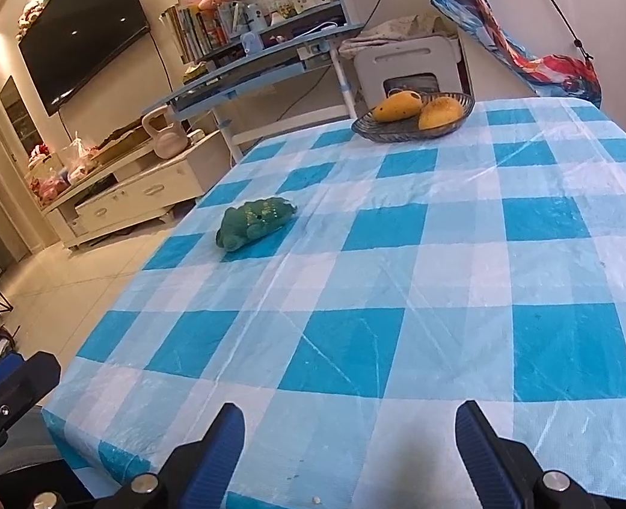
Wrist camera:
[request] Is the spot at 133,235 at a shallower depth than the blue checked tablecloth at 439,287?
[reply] No.
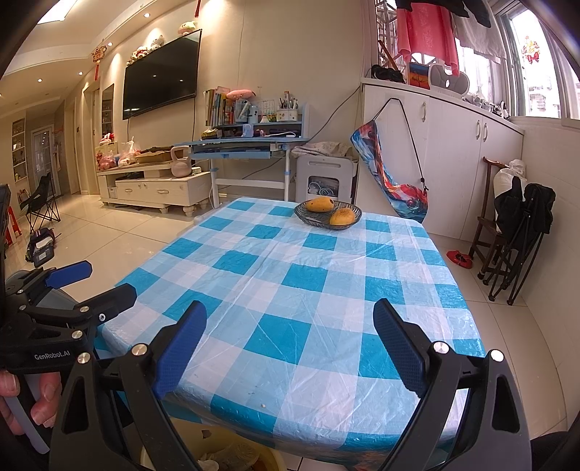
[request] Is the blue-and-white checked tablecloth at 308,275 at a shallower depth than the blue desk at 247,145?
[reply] Yes.
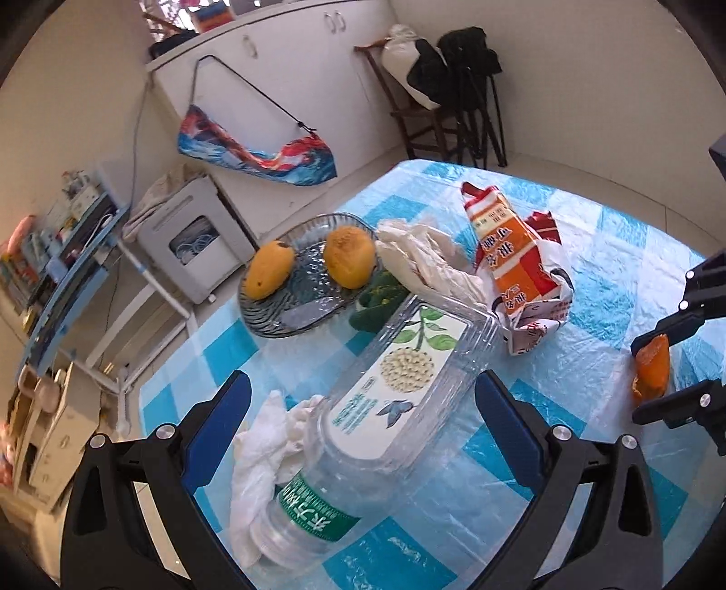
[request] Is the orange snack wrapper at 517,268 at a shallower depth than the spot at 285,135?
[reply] Yes.
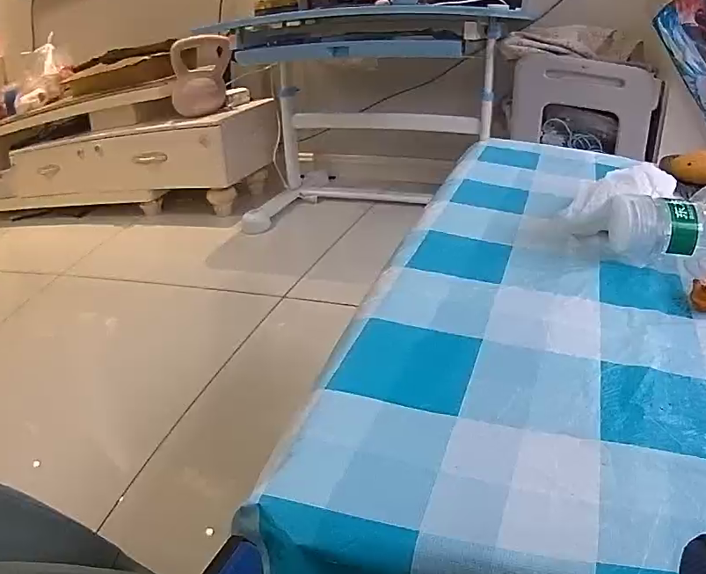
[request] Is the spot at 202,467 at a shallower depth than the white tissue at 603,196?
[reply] No.
